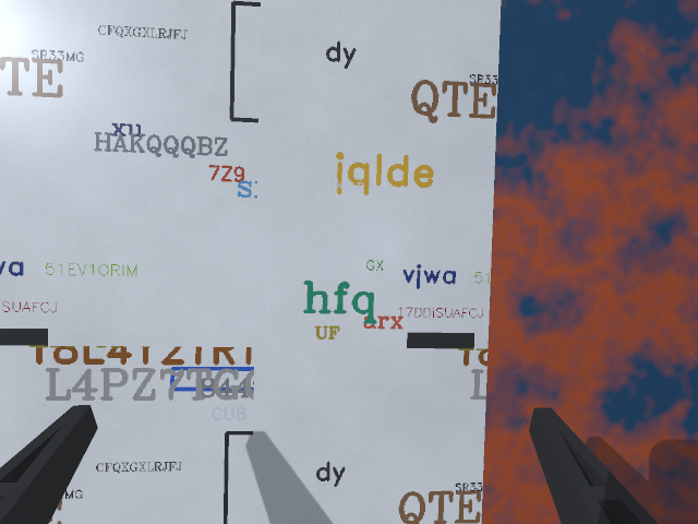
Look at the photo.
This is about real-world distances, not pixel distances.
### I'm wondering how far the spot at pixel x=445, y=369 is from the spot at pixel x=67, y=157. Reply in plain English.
About 15.0 centimeters, straight-line.

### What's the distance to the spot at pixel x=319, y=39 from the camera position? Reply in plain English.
I'd say 17.1 centimeters.

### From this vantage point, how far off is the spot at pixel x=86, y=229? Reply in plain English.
16.7 centimeters from the camera.

